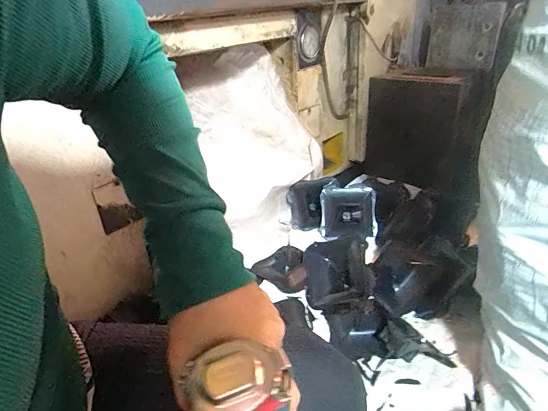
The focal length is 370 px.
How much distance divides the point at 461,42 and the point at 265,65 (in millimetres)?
829

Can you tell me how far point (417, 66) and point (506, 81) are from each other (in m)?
1.139

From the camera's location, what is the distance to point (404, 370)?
800mm

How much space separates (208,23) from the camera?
89.5 centimetres

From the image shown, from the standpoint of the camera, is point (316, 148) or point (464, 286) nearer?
point (464, 286)

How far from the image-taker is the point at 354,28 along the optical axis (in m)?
1.372

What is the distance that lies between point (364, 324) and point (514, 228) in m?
0.451

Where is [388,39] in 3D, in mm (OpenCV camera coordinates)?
(460, -668, 1490)

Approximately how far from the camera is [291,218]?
135.4 cm

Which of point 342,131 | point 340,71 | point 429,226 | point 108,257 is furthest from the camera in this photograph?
point 342,131

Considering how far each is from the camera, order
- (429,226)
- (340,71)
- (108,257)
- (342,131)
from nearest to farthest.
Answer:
(108,257) → (429,226) → (340,71) → (342,131)

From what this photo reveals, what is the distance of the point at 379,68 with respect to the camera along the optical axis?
1.494 meters

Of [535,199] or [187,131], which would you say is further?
[535,199]

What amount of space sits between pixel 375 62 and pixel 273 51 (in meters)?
0.476

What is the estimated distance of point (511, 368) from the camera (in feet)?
2.028

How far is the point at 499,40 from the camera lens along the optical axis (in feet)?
4.637

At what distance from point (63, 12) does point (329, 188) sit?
1123 millimetres

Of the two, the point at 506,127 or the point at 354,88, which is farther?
the point at 354,88

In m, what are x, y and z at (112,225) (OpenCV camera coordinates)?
(-0.386, 0.048, 0.886)

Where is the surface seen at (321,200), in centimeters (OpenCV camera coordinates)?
(16.6, -1.6, 130.8)

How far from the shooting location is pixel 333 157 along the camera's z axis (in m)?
1.624

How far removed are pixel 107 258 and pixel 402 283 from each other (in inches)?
29.17

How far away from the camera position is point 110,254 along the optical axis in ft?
2.958
